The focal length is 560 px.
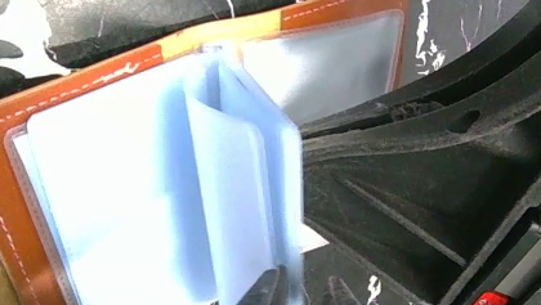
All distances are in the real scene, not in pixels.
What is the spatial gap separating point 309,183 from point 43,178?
77 mm

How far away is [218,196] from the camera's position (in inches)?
6.18

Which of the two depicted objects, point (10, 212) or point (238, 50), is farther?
point (238, 50)

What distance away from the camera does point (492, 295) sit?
160mm

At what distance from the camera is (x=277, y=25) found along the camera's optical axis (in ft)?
0.60

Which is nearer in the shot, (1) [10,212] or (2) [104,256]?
(1) [10,212]

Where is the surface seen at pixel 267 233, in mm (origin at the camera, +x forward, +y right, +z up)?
(136, -1, -20)

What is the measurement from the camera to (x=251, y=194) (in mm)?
138

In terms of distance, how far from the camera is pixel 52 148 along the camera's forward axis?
5.73 inches

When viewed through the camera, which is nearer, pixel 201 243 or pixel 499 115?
pixel 499 115

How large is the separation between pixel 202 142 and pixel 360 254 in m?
0.06

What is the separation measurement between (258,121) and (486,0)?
0.17 meters

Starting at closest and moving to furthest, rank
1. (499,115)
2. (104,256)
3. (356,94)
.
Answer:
(499,115) < (104,256) < (356,94)

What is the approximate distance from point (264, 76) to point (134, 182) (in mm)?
55

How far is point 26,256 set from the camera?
14.9 centimetres

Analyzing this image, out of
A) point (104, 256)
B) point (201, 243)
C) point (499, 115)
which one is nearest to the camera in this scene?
point (499, 115)

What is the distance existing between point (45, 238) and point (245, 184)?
5.7 cm

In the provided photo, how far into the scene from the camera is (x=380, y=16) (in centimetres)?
20.9

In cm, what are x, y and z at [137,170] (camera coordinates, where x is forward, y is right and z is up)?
(16.2, -3.8, -0.6)

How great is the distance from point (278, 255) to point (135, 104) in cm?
5.8

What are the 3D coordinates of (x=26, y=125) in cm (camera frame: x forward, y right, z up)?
(14.3, -6.0, 0.6)

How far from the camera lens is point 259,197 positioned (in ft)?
0.44

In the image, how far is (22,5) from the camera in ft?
0.46
